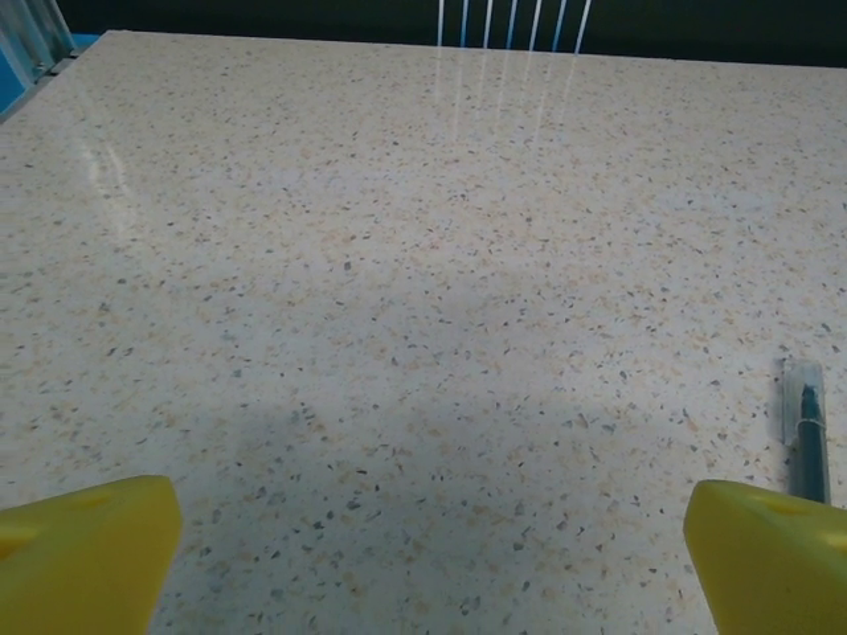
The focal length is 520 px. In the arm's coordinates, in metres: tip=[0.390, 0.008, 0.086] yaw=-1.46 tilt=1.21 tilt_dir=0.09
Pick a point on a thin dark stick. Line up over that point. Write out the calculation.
Thin dark stick: pixel (809, 438)
Spot straight below the gripper: (417, 607)
Gap right in the image ~ 0.139 m
Gap up in the image ~ 0.055 m
Image right, in the arm's axes = (cos(yaw), sin(yaw)) = (cos(-1.46), sin(-1.46)) = (0.111, -0.994)
Image up, in the arm's axes = (-sin(yaw), cos(yaw)) = (0.994, 0.111)
Move = gap right * image right + gap up * image up = 0.139 * (0.111, -0.994) + 0.055 * (0.994, 0.111) = (0.070, -0.132) m
Goal = tip + move = (0.390, 0.008) + (0.070, -0.132) = (0.460, -0.124) m
Distance to move = sqrt(0.070**2 + (-0.132)**2) = 0.149 m
Lined up before the move (within 0.02 m)? 0.149 >= 0.02, so no
